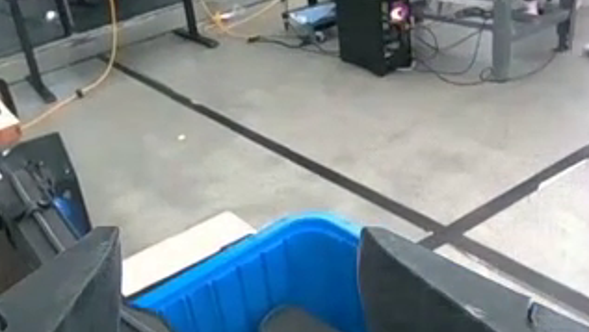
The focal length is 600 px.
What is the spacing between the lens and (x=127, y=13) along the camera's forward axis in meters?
5.290

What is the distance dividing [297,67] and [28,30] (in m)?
2.331

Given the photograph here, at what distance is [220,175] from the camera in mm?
2983

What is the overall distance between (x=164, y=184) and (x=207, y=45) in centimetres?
215.1

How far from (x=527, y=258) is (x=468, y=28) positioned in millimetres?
2012

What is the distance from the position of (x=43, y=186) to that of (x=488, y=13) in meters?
3.616

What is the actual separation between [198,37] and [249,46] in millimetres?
525

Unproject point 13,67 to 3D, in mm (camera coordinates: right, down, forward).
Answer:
(-2302, -810, 4663)

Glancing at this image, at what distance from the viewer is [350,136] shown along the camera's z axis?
316.9 cm

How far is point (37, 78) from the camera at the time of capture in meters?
4.417

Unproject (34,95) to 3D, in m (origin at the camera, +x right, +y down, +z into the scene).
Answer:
(-1.962, -0.533, 4.319)

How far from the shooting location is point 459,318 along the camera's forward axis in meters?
0.080

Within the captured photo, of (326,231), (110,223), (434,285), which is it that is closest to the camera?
(434,285)

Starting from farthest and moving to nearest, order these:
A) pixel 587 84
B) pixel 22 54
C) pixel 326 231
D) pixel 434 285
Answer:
pixel 22 54 > pixel 587 84 > pixel 326 231 > pixel 434 285

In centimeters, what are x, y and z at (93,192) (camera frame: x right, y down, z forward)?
(-102.1, 13.3, 297.0)

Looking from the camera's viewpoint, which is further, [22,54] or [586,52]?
[22,54]

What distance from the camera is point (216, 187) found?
287.8cm

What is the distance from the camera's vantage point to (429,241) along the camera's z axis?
2.351m

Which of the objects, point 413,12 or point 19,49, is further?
point 19,49

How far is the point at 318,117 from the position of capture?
341.7cm

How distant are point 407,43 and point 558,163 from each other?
1352mm

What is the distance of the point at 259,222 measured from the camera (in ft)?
8.527

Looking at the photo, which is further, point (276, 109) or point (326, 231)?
point (276, 109)
